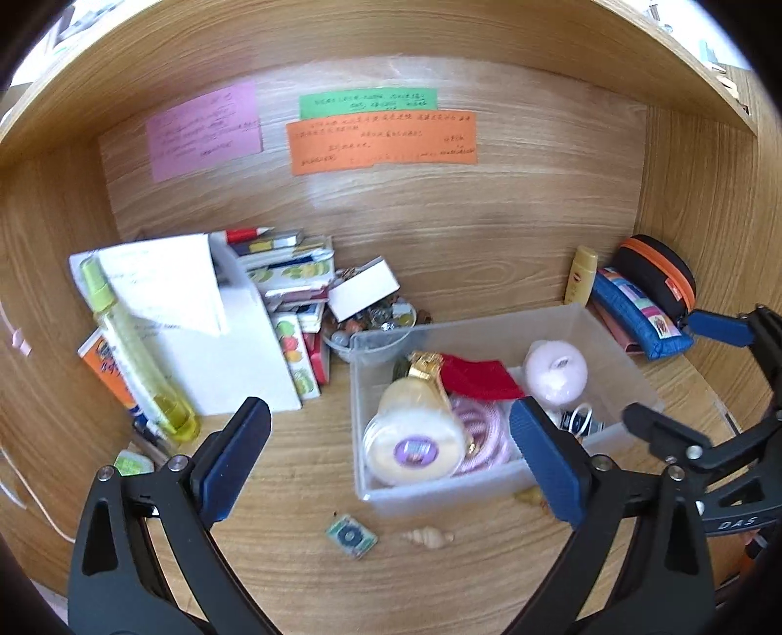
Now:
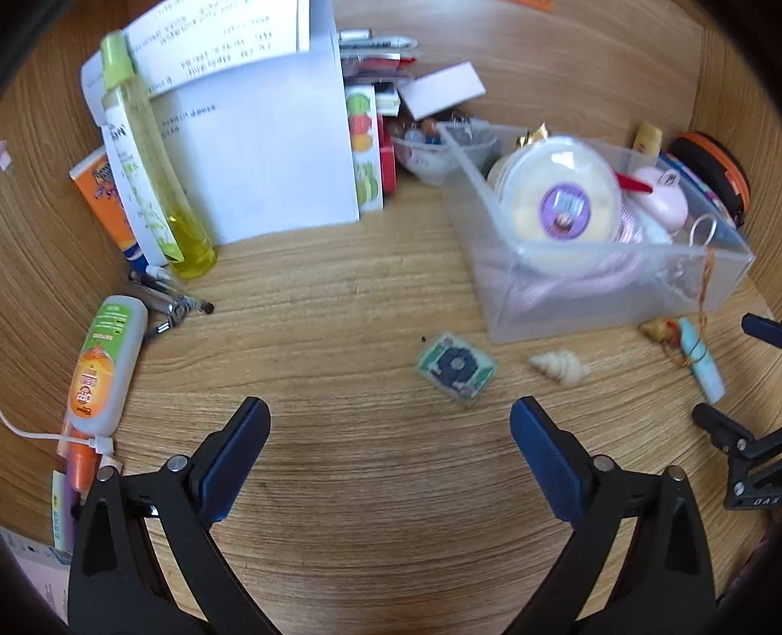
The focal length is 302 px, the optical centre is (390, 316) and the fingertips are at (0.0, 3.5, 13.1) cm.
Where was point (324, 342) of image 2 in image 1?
[273, 510]
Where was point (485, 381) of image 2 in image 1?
[366, 547]
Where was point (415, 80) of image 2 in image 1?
[339, 282]
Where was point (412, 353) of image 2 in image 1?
[327, 523]
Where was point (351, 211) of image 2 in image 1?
[294, 402]
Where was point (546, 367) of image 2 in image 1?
[412, 539]
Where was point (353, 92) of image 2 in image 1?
[280, 320]
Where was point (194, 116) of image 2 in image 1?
[167, 329]
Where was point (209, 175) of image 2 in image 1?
[185, 367]
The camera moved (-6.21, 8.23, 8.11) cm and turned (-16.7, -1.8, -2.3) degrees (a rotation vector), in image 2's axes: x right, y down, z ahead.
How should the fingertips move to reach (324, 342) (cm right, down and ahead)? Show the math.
Match in image 1: (273, 510)
Lens distortion: too large to triangulate
Estimated depth ≈ 16.7 cm
Right of the camera = (x - centre x) * depth / focal length = (324 - 390) * 16.7 / 302 = -3.6 cm
Down from the camera = (y - centre y) * depth / focal length = (342 - 316) * 16.7 / 302 = 1.4 cm
Offset = (right, down, depth) - fingertips = (-3.6, 1.4, 16.7) - (0.0, 3.5, 13.1) = (-3.6, -2.1, 3.6) cm
Between the fingers? no
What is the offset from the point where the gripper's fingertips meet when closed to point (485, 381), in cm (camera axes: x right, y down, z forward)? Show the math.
Match in image 1: (366, 547)
Lens distortion: too large to triangulate
Estimated depth ≈ 13.6 cm
Right of the camera ≈ 4.5 cm
Down from the camera ≈ 3.1 cm
Offset = (right, down, depth) - fingertips = (4.5, 3.1, 13.6) - (0.0, 3.5, 13.1) = (4.5, -0.4, 0.5) cm
Between the fingers? maybe
